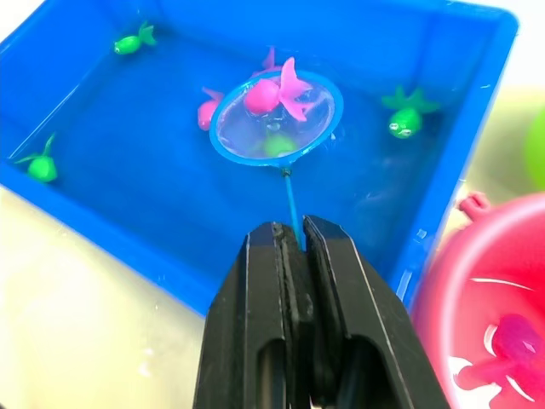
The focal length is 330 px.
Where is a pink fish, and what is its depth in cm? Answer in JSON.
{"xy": [267, 94], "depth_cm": 19.4}
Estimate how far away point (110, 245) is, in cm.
15.4
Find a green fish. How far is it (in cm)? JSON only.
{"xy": [129, 44], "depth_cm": 28.6}
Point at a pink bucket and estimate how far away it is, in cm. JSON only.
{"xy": [453, 304], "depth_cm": 10.8}
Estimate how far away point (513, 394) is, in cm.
15.1
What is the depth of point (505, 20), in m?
0.163
